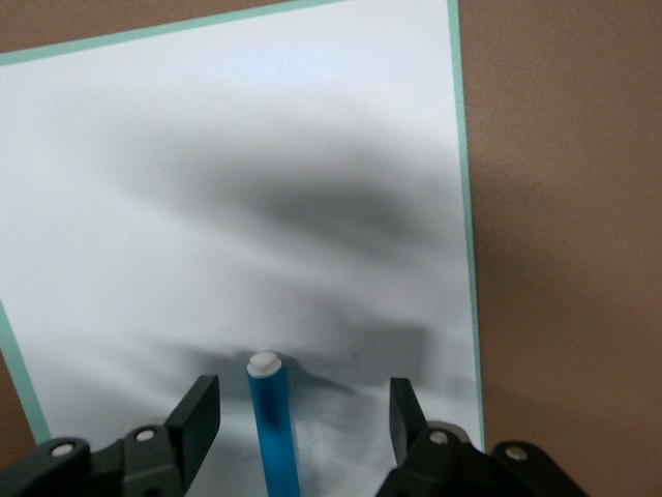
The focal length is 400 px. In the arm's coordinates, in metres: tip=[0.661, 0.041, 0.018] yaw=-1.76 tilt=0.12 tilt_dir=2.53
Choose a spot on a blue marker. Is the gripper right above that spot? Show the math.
Blue marker: at (273, 425)
Spot straight below the gripper: (311, 370)
Gap right in the image ≈ -0.016 m
Gap up in the image ≈ -0.019 m
Image right, in the arm's axes = (cos(yaw), sin(yaw)) = (cos(-1.76), sin(-1.76)) = (-0.188, -0.982)
Image up, in the arm's axes = (-sin(yaw), cos(yaw)) = (0.982, -0.188)
Move = gap right · image right + gap up · image up = -0.016 · (-0.188, -0.982) + (-0.019) · (0.982, -0.188) = (-0.016, 0.019) m
Goal = tip + move = (0.661, 0.041) + (-0.016, 0.019) = (0.645, 0.060) m
Length of the move = √((-0.016)² + 0.019²) = 0.025 m
Lined up (within 0.02 m)? 0.025 ≥ 0.02, so no
